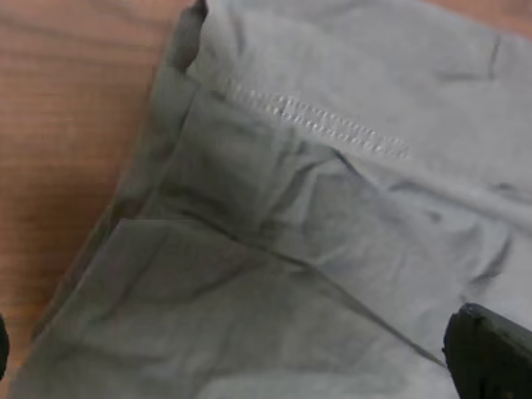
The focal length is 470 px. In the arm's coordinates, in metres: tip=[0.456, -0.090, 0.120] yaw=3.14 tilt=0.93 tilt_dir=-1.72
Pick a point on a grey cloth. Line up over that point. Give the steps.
Grey cloth: at (399, 167)
Spot straight below the gripper: (169, 364)
Offset right in the picture ≈ 0.128 m
Offset up in the picture ≈ 0.110 m
Picture right, in the arm's axes = (cos(yaw), sin(yaw)) = (cos(3.14), sin(3.14)) = (-1.000, 0.002)
Picture up, in the arm's axes = (-sin(yaw), cos(yaw)) = (-0.002, -1.000)
Move = offset right × picture right + offset up × picture up = 0.128 × (-1.000, 0.002) + 0.110 × (-0.002, -1.000) = (-0.128, -0.110) m
Goal = tip + move = (0.456, -0.090) + (-0.128, -0.110) = (0.328, -0.200) m
Distance to move = √((-0.128)² + (-0.110)²) = 0.169 m
Lined up already (within 0.02 m)? 0.169 ≥ 0.02, so no
